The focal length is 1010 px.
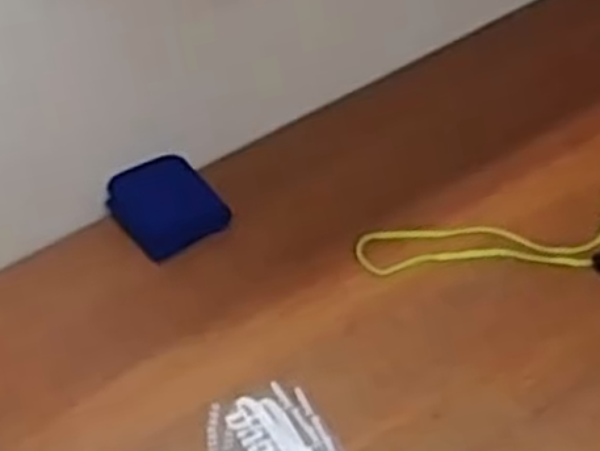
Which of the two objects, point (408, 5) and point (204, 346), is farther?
point (408, 5)

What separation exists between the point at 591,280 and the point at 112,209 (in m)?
0.552

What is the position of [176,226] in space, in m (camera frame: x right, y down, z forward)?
(-0.142, 0.002, 1.162)

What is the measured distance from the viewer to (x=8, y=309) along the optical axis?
1.136 meters

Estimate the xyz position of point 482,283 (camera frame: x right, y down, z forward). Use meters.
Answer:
(0.201, 0.064, 1.124)

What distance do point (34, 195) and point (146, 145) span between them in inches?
5.77

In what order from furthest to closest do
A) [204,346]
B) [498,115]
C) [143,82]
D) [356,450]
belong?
[498,115] → [143,82] → [204,346] → [356,450]

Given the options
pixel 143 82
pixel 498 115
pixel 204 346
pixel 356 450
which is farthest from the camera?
pixel 498 115

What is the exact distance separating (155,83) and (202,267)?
0.229 m

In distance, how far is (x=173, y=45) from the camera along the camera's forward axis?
46.86 inches

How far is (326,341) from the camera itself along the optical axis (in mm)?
1078

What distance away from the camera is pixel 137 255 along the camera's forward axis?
117.1 cm

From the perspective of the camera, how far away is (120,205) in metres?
1.187

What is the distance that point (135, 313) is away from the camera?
44.15 inches

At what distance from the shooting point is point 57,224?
1187 mm

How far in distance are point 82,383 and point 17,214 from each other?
0.225m

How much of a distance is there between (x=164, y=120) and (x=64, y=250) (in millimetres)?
196

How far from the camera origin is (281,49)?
1.262 metres

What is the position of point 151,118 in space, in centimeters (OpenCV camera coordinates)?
(-17.8, -12.7, 121.0)

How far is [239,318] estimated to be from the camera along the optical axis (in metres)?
1.101

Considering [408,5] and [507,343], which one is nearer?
[507,343]

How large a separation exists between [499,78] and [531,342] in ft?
1.424

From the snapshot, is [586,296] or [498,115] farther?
[498,115]
